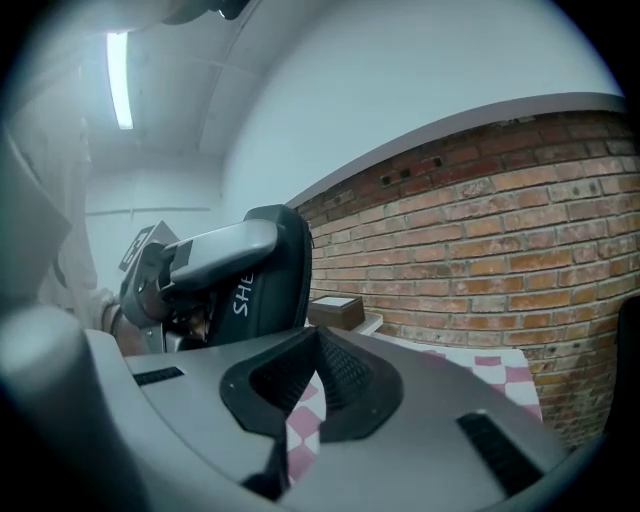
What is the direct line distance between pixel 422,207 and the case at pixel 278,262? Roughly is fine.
Around 21 in.
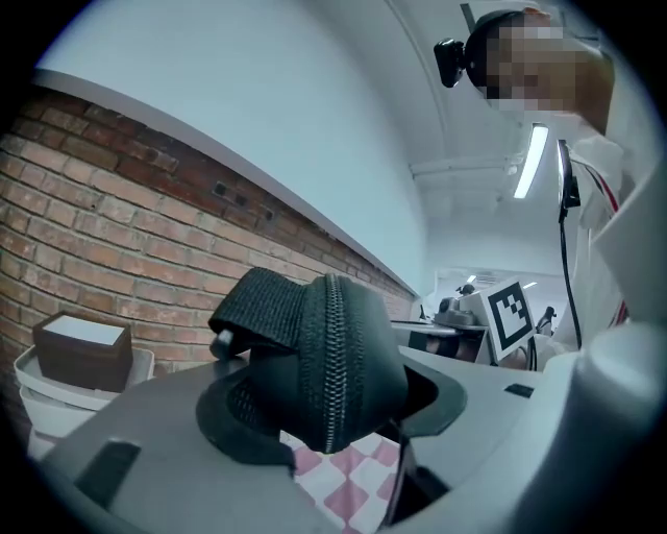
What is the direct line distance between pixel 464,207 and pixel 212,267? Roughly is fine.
Around 124 in.
